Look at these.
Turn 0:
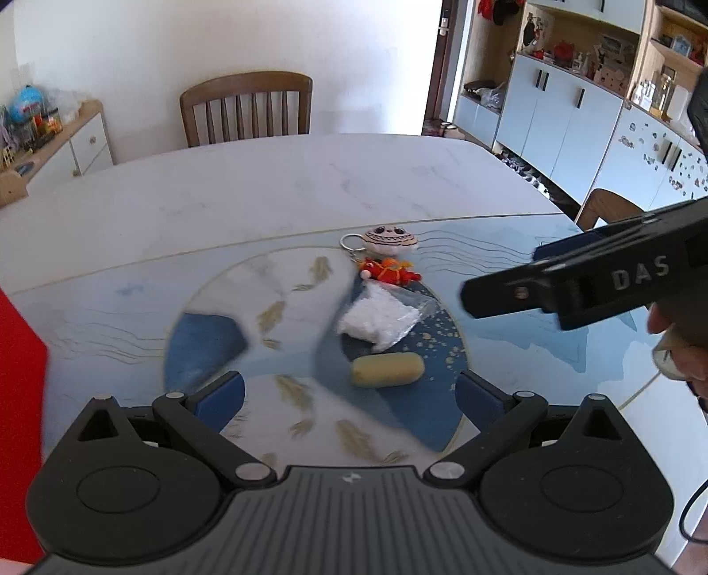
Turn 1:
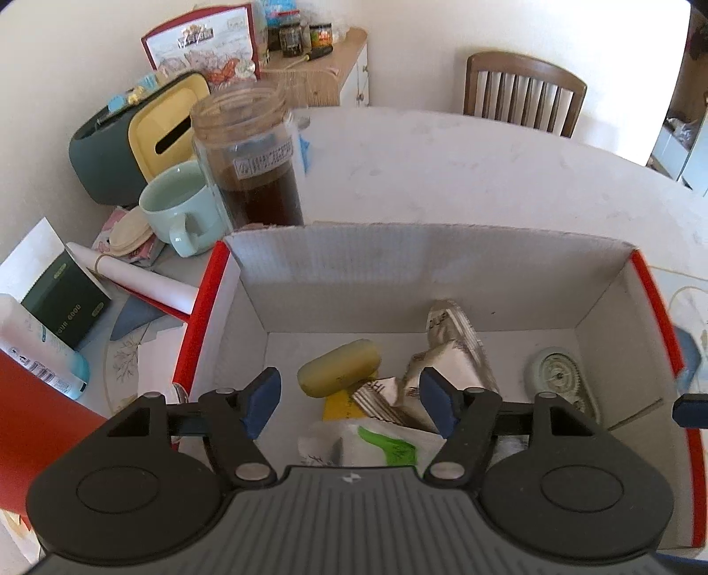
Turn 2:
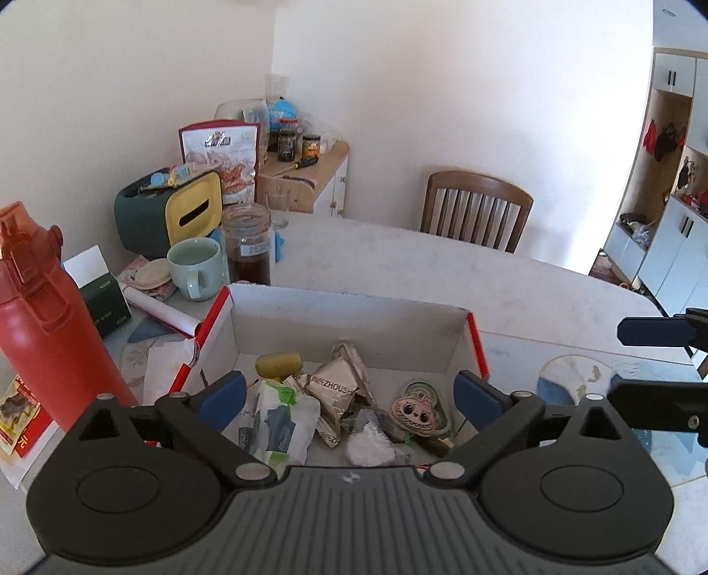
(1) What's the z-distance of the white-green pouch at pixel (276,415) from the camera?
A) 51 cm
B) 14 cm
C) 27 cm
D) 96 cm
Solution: C
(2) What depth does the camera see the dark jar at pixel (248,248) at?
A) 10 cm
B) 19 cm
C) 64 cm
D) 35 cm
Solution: D
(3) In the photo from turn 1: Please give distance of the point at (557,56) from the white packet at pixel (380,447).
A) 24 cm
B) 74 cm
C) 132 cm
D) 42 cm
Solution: C
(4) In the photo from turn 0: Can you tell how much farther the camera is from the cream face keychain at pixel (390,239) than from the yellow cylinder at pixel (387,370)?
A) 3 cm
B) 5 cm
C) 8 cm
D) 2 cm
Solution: C
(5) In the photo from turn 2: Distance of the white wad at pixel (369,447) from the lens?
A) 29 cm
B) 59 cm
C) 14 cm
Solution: A
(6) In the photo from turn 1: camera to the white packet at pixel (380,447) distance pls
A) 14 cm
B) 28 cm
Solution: A
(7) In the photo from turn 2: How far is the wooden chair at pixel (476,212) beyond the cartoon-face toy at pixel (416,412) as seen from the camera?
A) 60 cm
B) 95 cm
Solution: B
